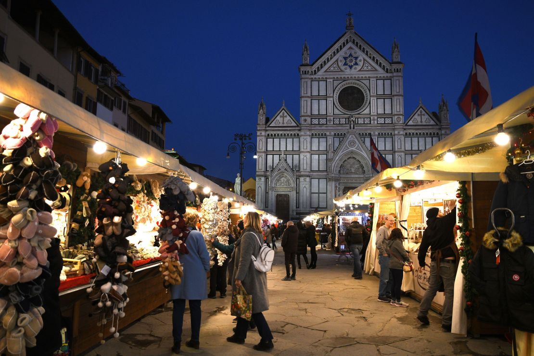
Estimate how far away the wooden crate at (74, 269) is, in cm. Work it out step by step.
Edges: (63, 268), (83, 268)
True size: about 24.9 cm
Size in the image = 83 - 63 = 20 px
Focal length: about 390 px
Distance = focal length * true size / size in the image = 390 * 24.9 / 20 = 485.6 cm
